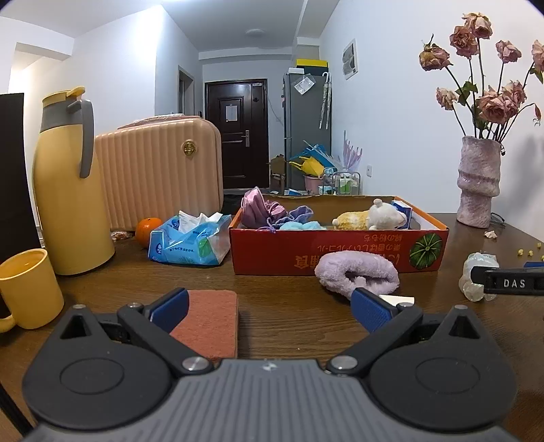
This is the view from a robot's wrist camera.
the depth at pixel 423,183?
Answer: I'd estimate 1.12m.
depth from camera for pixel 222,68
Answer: 3.97m from the camera.
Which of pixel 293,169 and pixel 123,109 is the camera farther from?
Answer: Pixel 293,169, it's more distant.
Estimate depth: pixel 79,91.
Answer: Depth: 0.27m.
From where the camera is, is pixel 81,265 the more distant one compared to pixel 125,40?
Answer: no
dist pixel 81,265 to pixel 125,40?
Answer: Best guess: 3.08m.
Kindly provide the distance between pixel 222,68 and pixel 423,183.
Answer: About 4.27m apart.
